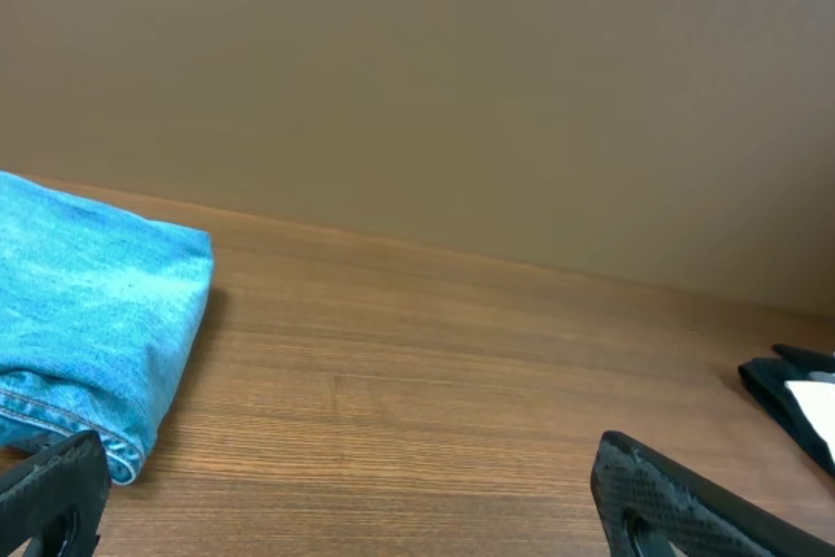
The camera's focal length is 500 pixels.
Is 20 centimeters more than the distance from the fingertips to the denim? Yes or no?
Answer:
No.
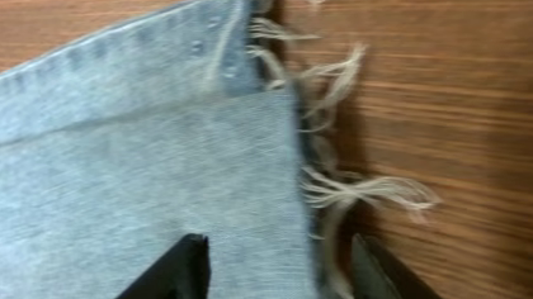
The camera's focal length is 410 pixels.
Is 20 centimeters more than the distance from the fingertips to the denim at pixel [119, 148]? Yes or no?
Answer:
Yes.
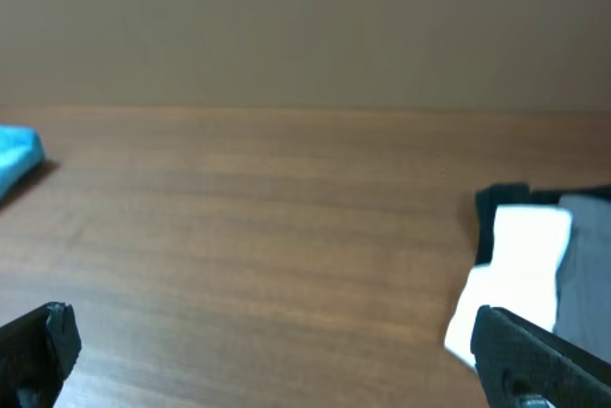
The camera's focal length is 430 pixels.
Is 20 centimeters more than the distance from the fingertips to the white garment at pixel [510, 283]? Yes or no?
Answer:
No.
